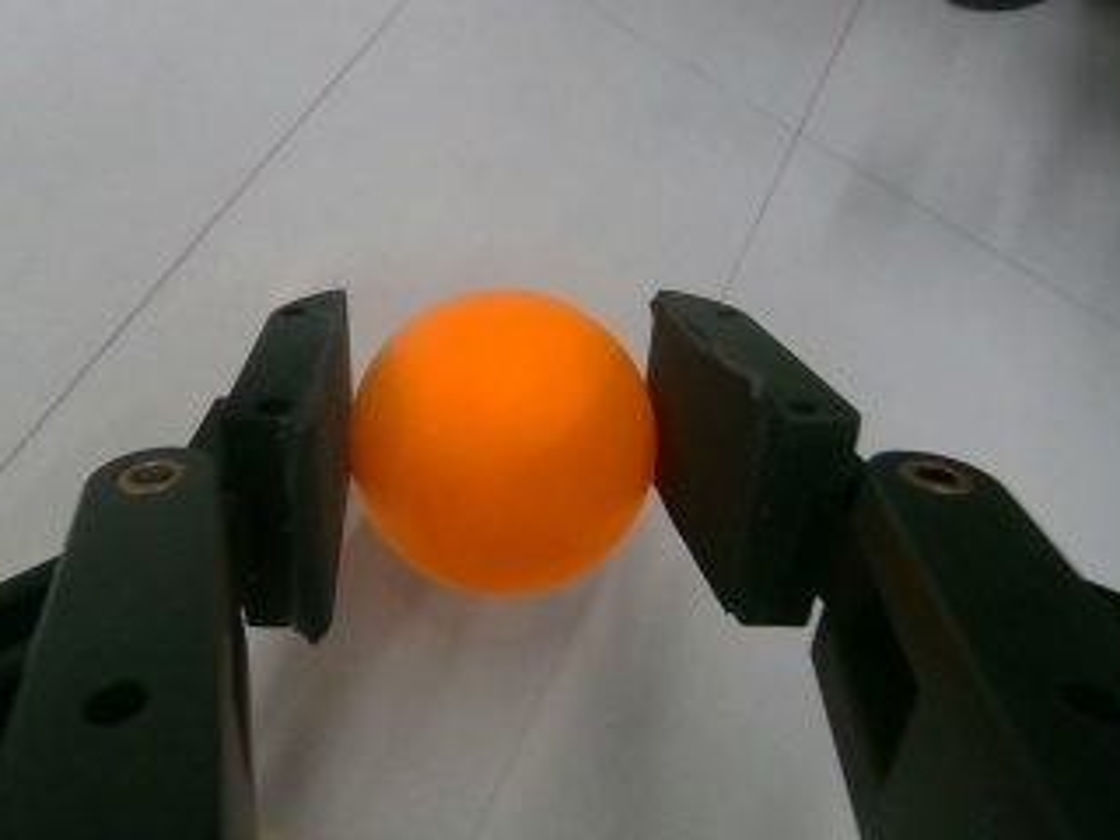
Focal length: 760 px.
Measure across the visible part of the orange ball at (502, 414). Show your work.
Physical size ~ 3.6 cm
Endpoints: (502, 288), (502, 593)
Size in the image = 593 - 288 = 305 px
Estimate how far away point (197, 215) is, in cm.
14.0
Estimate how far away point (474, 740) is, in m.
0.12
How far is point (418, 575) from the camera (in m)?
0.13
